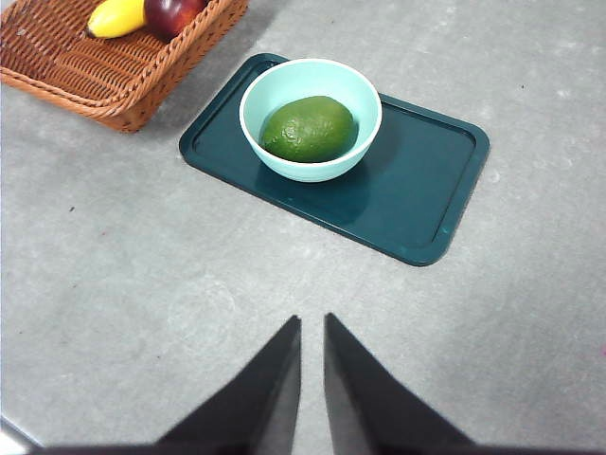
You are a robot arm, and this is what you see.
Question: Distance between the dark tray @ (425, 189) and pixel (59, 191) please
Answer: About 33.7 centimeters.

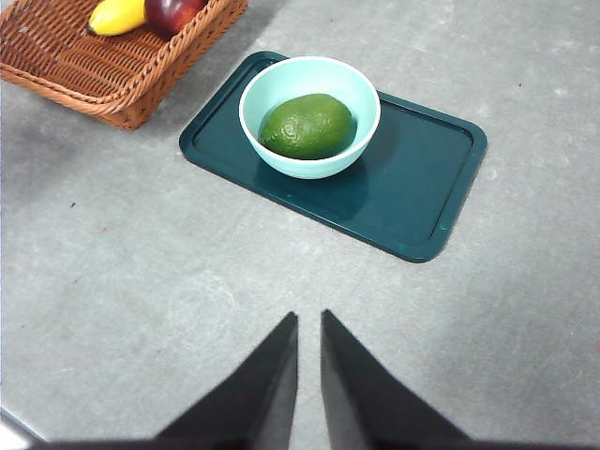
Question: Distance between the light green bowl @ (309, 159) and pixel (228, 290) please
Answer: About 13.0 centimeters.

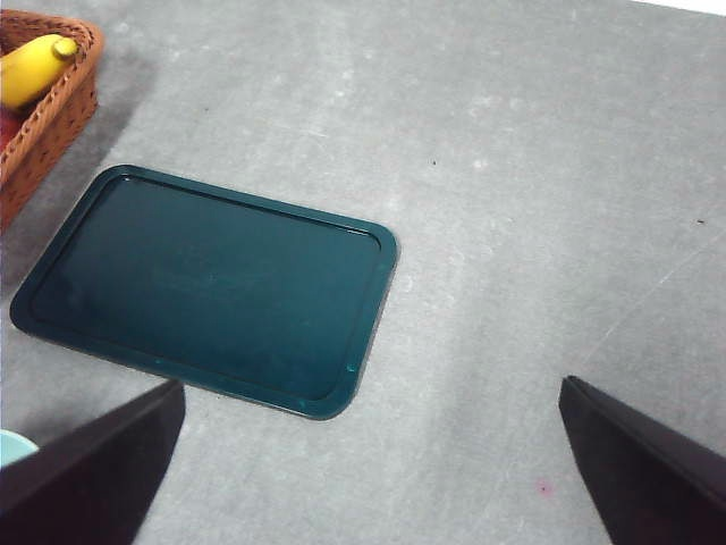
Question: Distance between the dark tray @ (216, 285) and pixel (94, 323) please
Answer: About 9.1 centimeters.

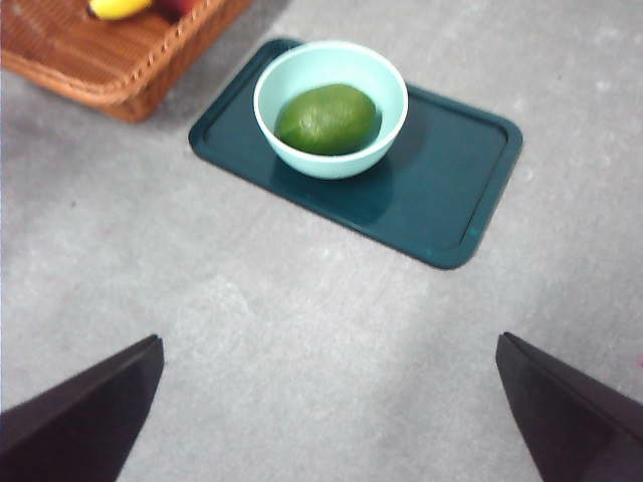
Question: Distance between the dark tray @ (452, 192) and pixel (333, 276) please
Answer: About 12.6 centimeters.

